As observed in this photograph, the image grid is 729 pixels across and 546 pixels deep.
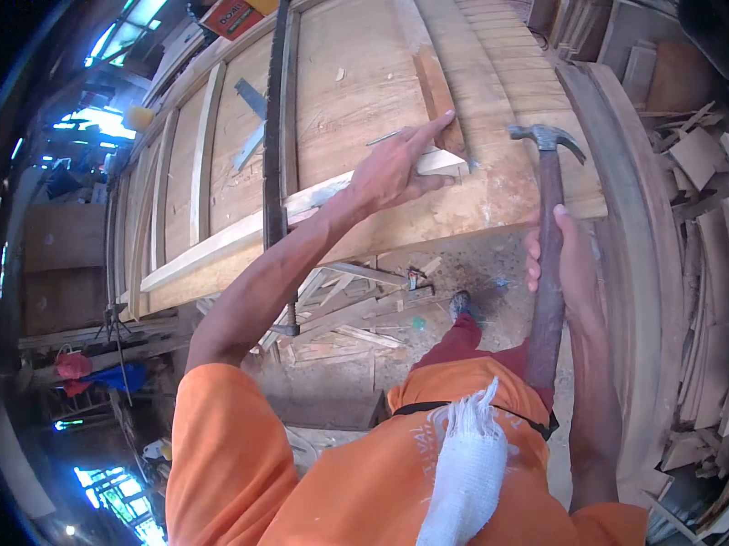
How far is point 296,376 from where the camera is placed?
187.1 cm

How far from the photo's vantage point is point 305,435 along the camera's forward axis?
1.286 meters

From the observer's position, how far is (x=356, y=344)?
1.671m

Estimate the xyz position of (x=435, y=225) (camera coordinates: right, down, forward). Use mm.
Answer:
(102, -70, 391)

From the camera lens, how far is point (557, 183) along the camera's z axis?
266mm

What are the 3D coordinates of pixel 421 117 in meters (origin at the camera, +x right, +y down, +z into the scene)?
(0.086, -0.255, 0.398)

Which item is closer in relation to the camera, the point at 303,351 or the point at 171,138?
the point at 171,138

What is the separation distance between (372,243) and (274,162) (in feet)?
0.749

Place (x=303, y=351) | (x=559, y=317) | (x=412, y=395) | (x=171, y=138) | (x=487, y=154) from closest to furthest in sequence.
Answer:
(x=559, y=317), (x=487, y=154), (x=412, y=395), (x=171, y=138), (x=303, y=351)

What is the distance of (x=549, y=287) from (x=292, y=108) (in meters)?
0.559

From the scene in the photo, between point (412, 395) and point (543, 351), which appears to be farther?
point (412, 395)

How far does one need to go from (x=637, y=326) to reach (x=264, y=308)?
1.348 m

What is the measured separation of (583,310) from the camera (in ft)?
0.766

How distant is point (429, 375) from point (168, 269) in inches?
28.54

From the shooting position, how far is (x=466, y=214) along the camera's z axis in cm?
37.2

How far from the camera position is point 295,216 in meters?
0.446

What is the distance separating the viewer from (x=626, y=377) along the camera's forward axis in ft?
2.582

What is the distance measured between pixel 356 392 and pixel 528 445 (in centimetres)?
145.4

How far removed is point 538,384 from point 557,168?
0.866ft

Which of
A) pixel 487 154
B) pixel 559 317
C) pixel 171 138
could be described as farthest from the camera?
pixel 171 138

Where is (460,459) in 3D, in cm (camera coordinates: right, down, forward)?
(6.0, 12.0, 14.3)

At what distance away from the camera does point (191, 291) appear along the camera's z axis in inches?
26.41
